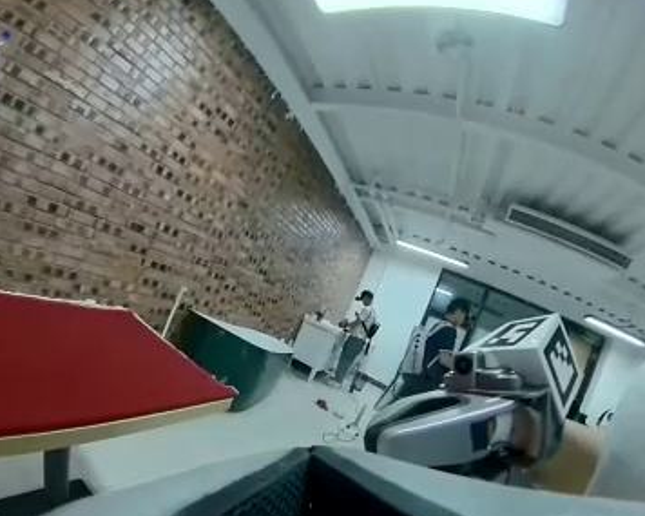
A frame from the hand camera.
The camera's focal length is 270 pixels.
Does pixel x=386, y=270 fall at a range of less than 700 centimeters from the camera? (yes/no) Yes.
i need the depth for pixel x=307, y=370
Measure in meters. 3.597 meters.
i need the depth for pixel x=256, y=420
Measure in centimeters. 185.0 centimeters.
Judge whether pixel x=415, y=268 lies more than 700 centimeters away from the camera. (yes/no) No.
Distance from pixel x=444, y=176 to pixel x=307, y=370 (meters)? 3.053 meters.
